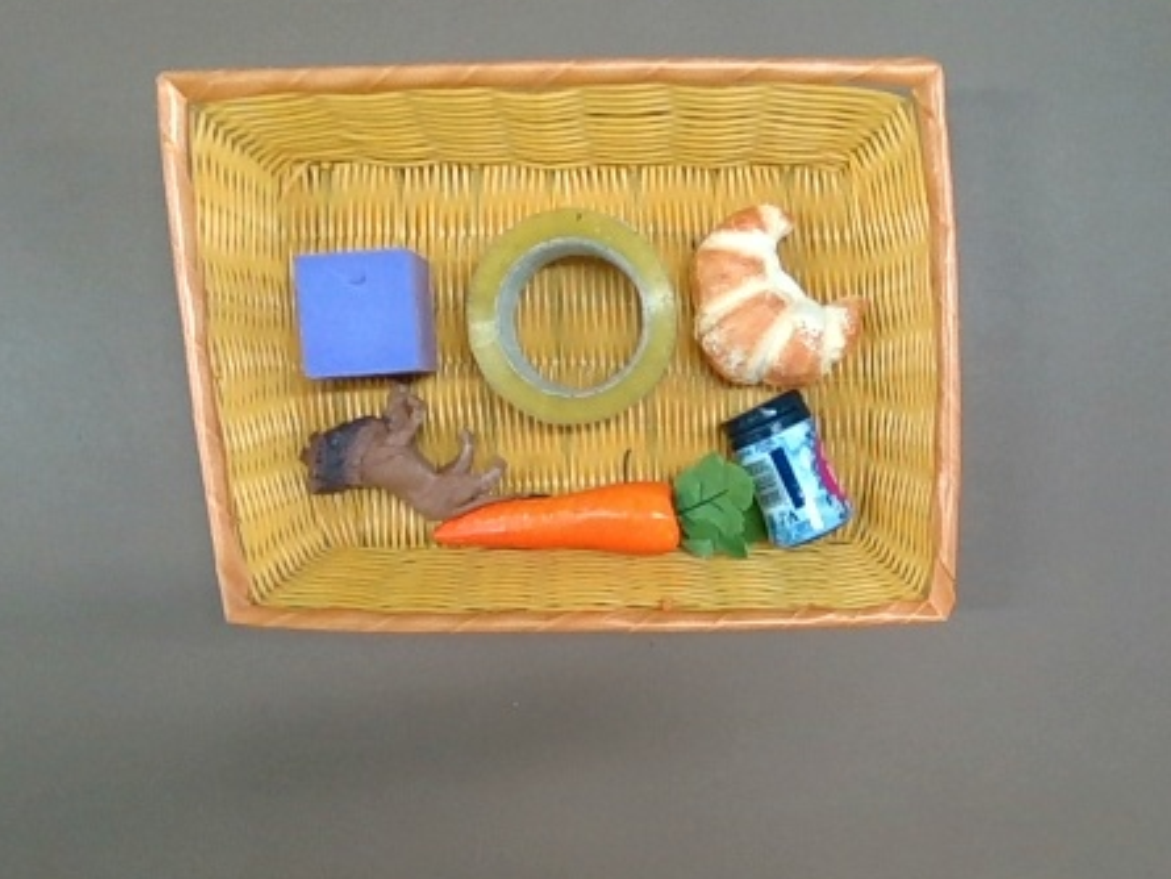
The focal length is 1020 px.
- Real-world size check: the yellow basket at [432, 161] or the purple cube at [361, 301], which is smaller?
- The purple cube
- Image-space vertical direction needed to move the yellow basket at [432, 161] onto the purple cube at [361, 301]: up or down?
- Down
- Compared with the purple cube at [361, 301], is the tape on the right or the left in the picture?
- Right
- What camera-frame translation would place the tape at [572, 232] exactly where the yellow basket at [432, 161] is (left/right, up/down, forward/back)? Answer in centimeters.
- Left by 7.8 centimetres; up by 4.5 centimetres; forward by 1.7 centimetres
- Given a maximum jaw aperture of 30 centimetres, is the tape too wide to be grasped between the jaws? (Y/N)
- N
